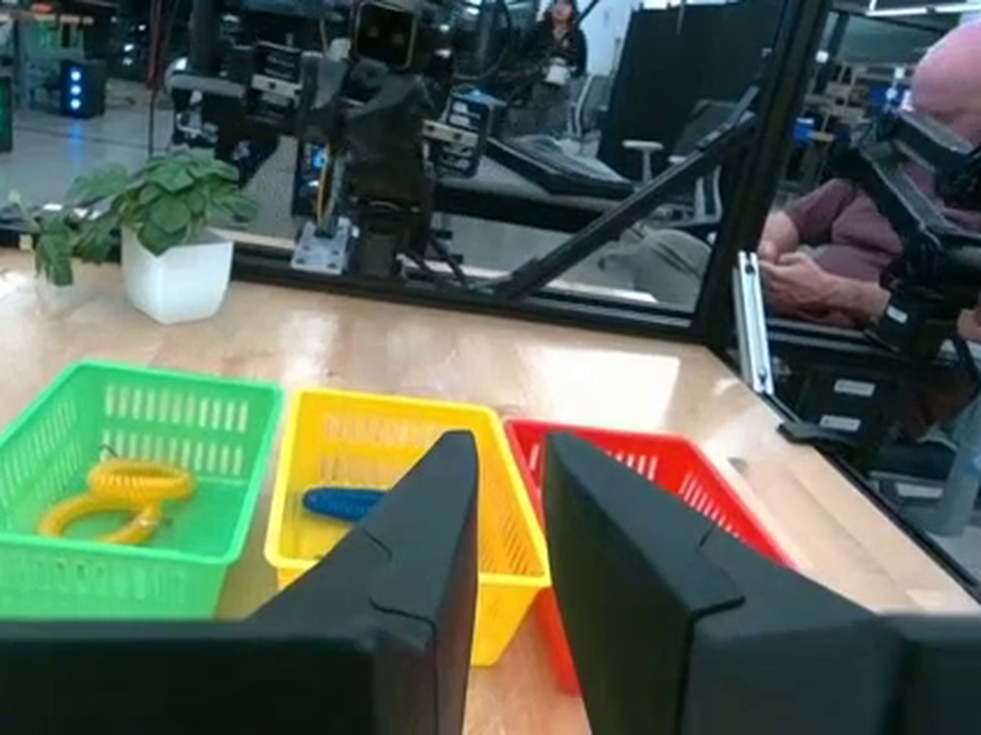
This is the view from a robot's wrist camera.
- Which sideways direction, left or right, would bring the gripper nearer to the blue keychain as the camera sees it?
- Left.
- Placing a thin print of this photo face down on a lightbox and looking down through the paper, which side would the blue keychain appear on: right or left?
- Right.
